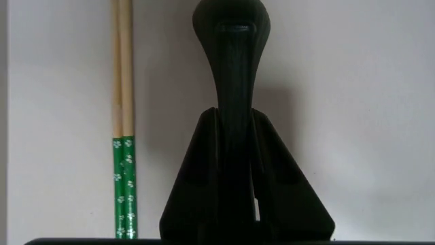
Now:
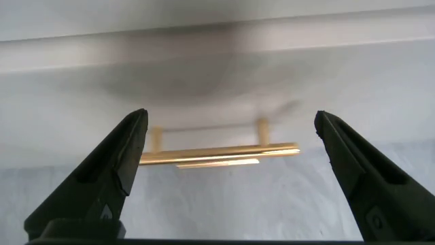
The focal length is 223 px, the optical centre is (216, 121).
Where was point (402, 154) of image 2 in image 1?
out of view
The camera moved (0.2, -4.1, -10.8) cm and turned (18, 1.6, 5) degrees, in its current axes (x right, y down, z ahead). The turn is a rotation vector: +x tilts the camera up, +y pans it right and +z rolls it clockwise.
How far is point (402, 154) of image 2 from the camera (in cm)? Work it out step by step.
Match in image 1: out of view, so can't triangulate
Depth by eye ≈ 57.0 cm
